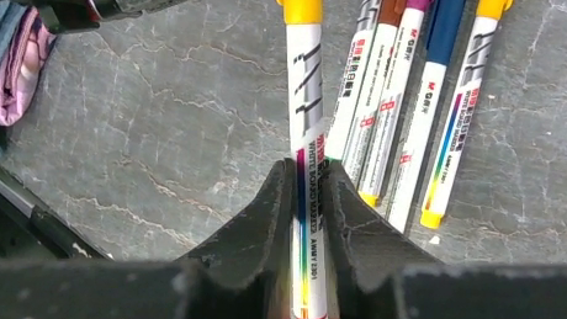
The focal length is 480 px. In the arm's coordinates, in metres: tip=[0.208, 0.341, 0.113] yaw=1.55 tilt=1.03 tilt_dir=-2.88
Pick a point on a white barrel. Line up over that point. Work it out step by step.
White barrel: at (306, 107)
Where the gripper would land: (309, 176)
Error right in the image ~ 0.006 m
Error up in the image ~ 0.020 m
Image right, in the arm's axes = (cos(yaw), sin(yaw)) = (cos(1.55), sin(1.55)) = (0.021, 1.000)
Image up, in the arm's axes = (-sin(yaw), cos(yaw)) = (-1.000, 0.021)
Move = error right * image right + error up * image up = 0.006 * (0.021, 1.000) + 0.020 * (-1.000, 0.021) = (-0.020, 0.006) m
New position = tip + move = (0.208, 0.341) + (-0.020, 0.006) = (0.188, 0.347) m
Length of the move = sqrt((-0.020)**2 + 0.006**2) = 0.021 m
Lined up before moving (within 0.02 m)? 0.021 >= 0.02, so no
